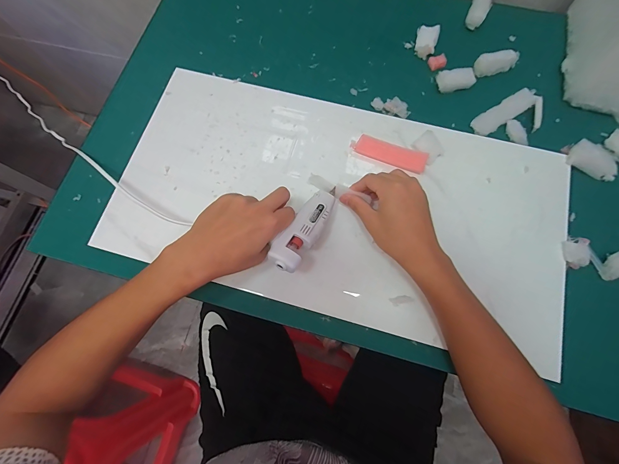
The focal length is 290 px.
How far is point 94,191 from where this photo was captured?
419 millimetres

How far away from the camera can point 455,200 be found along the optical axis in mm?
396

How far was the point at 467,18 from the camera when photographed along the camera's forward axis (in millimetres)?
481

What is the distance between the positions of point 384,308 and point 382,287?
0.025 meters

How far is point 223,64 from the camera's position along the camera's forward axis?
0.482 m

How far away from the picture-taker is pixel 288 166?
0.416 m

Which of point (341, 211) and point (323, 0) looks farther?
point (323, 0)

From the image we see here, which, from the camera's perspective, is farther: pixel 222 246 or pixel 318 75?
pixel 318 75

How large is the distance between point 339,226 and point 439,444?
1032mm

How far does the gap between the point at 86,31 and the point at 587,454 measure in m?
2.137

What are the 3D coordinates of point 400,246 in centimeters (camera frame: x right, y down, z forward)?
(9.8, 1.6, 31.5)

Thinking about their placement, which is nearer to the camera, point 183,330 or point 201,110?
point 201,110

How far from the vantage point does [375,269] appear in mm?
374

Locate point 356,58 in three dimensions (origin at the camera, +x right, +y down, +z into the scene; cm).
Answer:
(7.6, -28.3, 47.9)

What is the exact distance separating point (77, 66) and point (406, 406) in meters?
1.752

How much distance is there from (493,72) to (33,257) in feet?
5.304

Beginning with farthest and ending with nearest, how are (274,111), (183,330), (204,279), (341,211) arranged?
(183,330), (274,111), (341,211), (204,279)

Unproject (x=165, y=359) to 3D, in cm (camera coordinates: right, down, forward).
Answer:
(-51.4, 45.6, 105.0)

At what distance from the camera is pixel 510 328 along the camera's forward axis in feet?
1.163

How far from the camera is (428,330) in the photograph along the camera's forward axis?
0.353 m

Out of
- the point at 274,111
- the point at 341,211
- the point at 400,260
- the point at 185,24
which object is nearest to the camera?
the point at 400,260

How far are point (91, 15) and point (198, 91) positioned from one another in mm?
760

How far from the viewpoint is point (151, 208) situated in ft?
1.344
